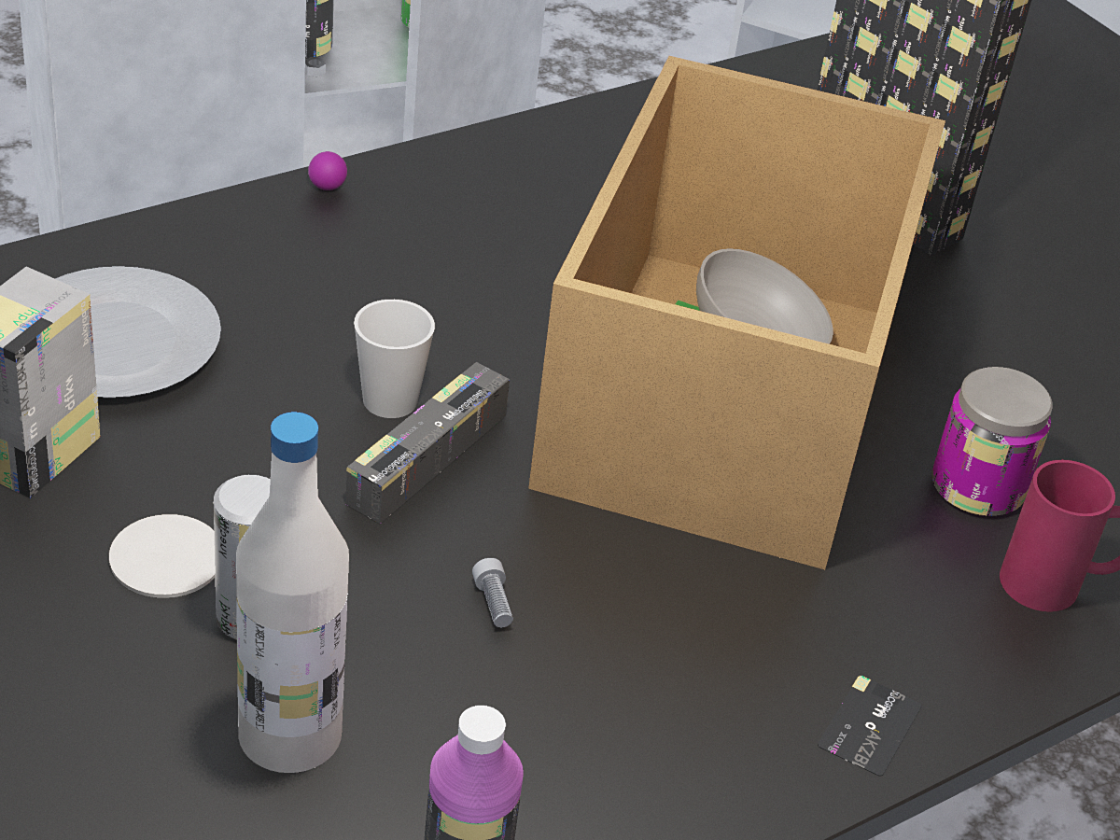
(1) So how far away from us is the bottle @ (291, 613) in this picture?
Solution: Approx. 1.31 meters.
(2) What's the as-the-crow-flies distance from the bottle @ (291, 613) to the box @ (427, 442)?
Solution: Approx. 0.35 meters.
(3) Check which of the ball @ (328, 171) and the coaster @ (164, 555) is farther from the camera.
Solution: The ball.
(4) How much farther into the scene does the spot at pixel (697, 55) lie than the box @ (427, 442)?
Solution: Approx. 2.26 meters.
(5) Give the depth of the spot at pixel (1012, 89) relative to the camera.
Solution: Approx. 2.27 meters.
(6) need distance the ball @ (328, 171) to the coaster @ (164, 555)
Solution: Approx. 0.53 meters.
(7) depth of the spot at pixel (1088, 435)
Solution: Approx. 1.81 meters.
(8) What is the distance between the camera and the spot at pixel (569, 245)?
Solution: Approx. 1.95 meters.
